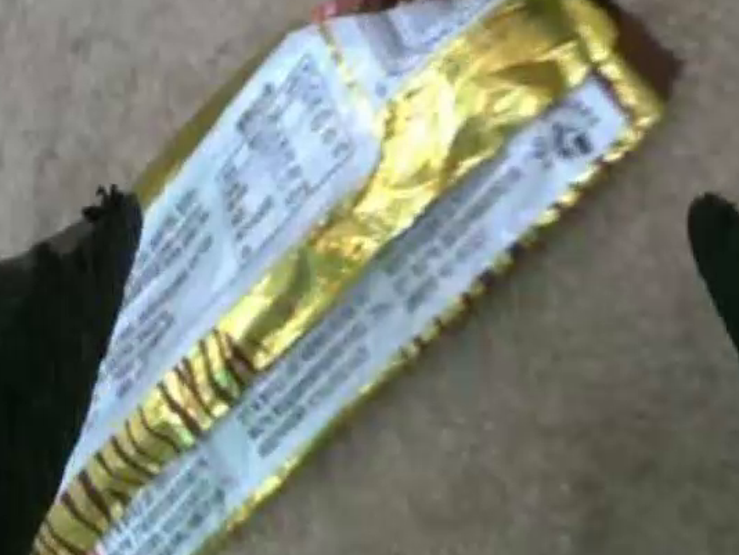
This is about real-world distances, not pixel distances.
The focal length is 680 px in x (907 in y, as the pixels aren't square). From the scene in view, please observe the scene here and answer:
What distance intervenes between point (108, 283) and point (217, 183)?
53 mm

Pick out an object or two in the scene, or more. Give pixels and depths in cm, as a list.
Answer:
- gold snack wrapper (346, 276): 14.8 cm

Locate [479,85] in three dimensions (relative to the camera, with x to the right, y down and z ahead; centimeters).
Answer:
(2.3, -3.1, 14.0)

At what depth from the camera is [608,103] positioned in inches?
5.40

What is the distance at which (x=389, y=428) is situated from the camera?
161mm

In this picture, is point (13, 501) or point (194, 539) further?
point (194, 539)

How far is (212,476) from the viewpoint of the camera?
6.54 inches

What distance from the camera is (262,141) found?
154 millimetres

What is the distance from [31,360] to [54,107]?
0.142 meters

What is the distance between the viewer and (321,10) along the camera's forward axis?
0.565 ft

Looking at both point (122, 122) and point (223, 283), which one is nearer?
point (223, 283)

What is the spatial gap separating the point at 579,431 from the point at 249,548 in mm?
84

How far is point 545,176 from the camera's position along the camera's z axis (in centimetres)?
14.1

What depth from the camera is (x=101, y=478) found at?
169 mm

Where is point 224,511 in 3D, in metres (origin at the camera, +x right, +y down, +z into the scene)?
(-0.035, 0.043, 0.167)

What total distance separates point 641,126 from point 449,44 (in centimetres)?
4.2

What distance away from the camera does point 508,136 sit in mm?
140
